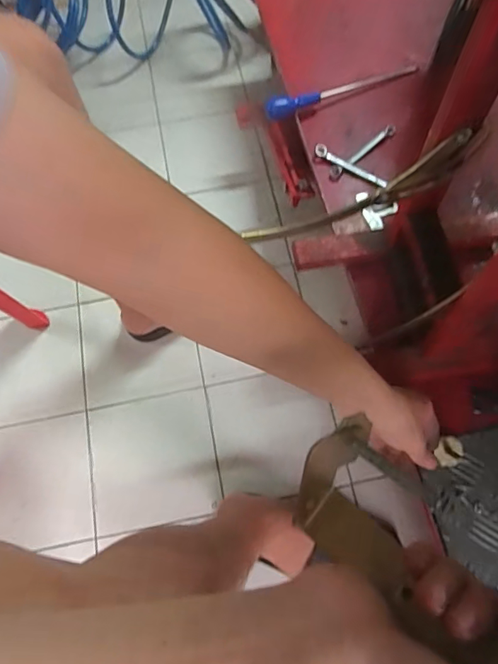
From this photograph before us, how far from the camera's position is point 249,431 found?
75.6cm

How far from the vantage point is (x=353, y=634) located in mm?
172

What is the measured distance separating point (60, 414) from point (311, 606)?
2.233ft

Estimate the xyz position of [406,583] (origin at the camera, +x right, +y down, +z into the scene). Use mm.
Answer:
(75, 120, 223)

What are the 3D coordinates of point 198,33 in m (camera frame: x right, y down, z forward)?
(-0.117, -0.697, 1.092)

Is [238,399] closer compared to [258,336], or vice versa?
[258,336]

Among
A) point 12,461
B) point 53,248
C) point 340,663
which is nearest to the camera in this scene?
point 340,663

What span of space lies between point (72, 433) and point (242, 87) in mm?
776

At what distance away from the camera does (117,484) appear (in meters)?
0.722

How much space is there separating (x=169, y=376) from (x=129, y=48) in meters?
0.738

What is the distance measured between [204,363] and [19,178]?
60.1 centimetres

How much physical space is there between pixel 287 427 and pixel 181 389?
18.6cm

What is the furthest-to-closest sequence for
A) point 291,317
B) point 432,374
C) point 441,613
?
1. point 432,374
2. point 291,317
3. point 441,613

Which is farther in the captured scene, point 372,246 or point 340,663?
point 372,246

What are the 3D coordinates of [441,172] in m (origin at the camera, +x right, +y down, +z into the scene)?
(0.202, -0.168, 0.492)

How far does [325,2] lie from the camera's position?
2.779 ft

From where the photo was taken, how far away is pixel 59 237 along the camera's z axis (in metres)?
0.235

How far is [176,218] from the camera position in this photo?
0.269 metres

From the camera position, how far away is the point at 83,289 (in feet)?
2.787

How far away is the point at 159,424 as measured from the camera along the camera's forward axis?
0.764m

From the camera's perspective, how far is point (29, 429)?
0.759 meters

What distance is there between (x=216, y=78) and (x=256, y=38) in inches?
6.03
